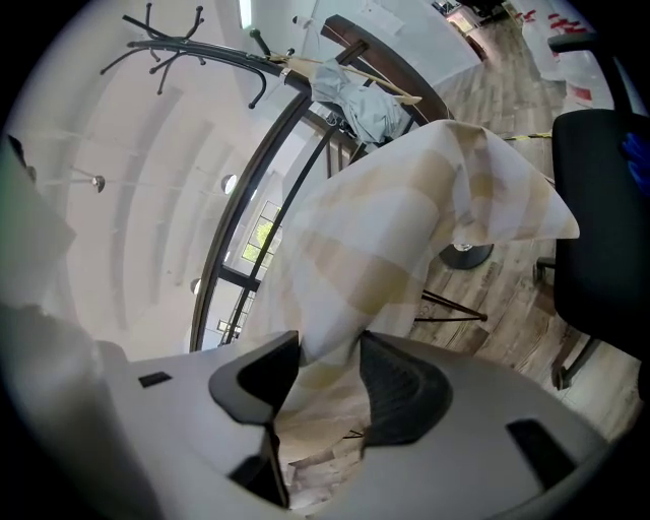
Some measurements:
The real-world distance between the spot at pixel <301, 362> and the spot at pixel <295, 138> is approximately 341.8 cm.
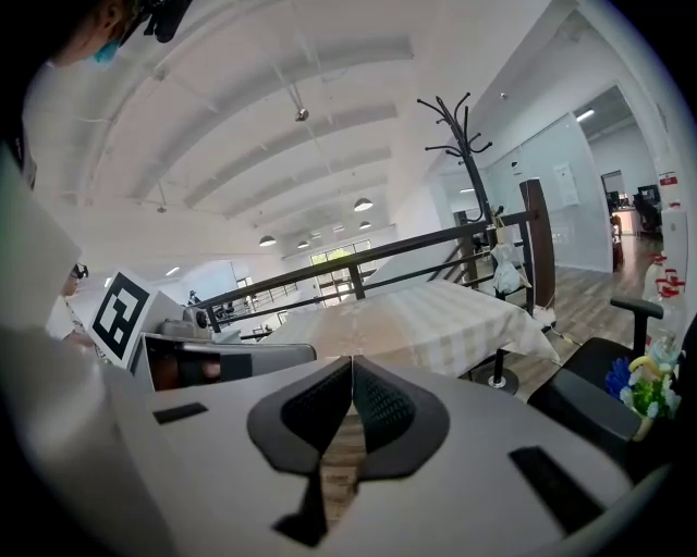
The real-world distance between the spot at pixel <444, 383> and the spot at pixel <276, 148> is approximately 426.3 cm.
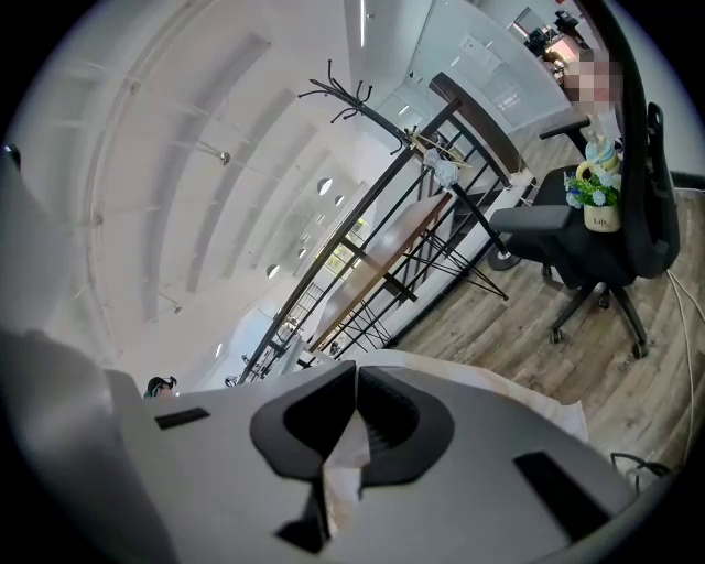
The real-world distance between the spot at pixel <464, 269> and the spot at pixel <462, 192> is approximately 65.9 cm.
